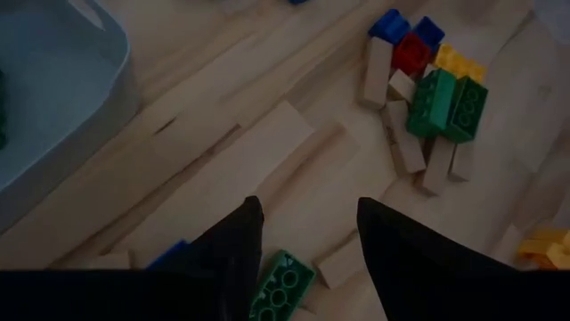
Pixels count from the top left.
The pale plastic bin at (72, 97) is, relative to the gripper in this image, on the left.
On the horizontal axis of the image, the tan wooden block at (404, 144) is positioned relative to the gripper on the right.
Since the pale plastic bin at (72, 97) won't move, the green studded brick at (426, 123) must go to the left in the image to meet it.
Gripper direction (vertical, image) to get closer to the pale plastic bin at (72, 97): up.
